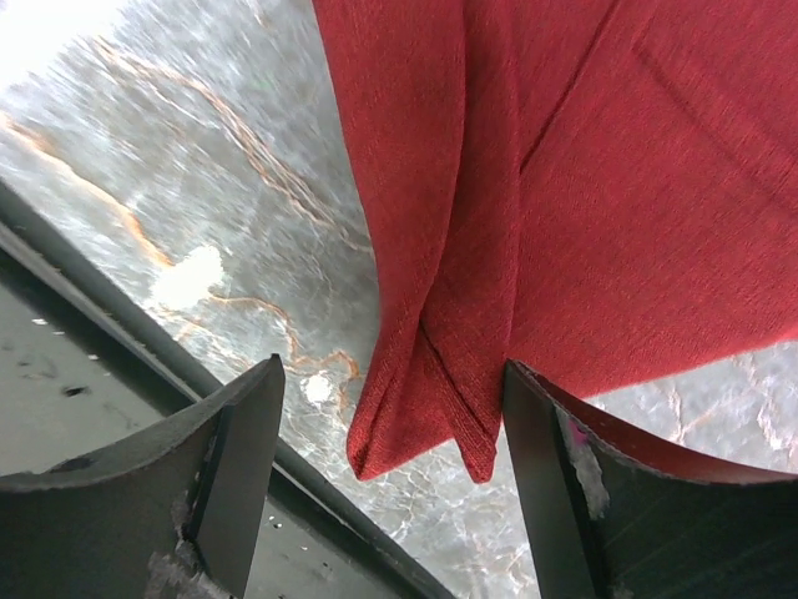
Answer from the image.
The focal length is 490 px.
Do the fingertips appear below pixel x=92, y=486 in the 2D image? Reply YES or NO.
NO
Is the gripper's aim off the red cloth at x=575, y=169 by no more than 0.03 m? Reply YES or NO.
NO
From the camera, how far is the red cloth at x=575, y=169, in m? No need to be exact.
0.15
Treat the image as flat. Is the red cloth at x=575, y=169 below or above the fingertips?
above
